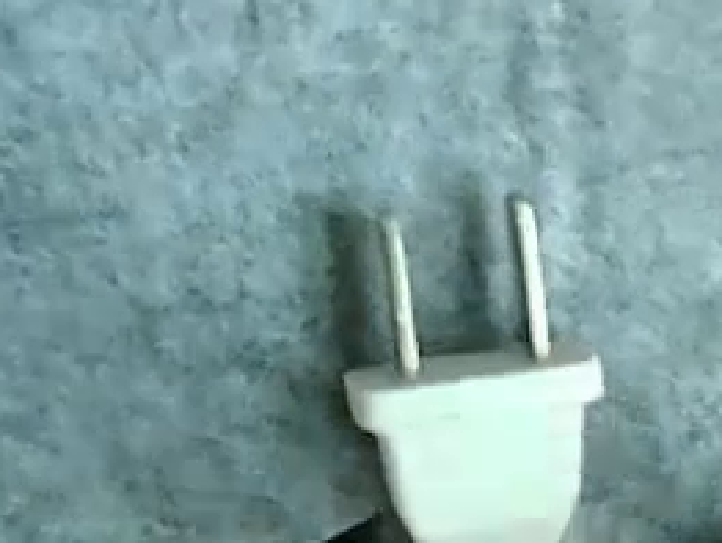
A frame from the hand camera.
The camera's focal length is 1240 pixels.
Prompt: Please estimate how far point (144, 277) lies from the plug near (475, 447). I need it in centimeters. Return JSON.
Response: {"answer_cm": 3.5}

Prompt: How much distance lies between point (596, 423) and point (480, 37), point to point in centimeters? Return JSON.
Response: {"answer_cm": 4.1}

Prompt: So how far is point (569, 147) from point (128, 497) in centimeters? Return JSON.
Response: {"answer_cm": 5.6}

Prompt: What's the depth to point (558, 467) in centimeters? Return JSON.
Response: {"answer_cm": 11.5}

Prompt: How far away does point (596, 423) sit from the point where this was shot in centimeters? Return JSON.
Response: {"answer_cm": 12.8}

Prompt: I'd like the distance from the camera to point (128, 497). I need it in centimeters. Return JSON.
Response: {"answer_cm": 12.4}

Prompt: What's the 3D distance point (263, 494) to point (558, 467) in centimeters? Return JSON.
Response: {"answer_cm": 3.1}

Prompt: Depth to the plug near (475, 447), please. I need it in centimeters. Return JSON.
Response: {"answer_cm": 11.4}

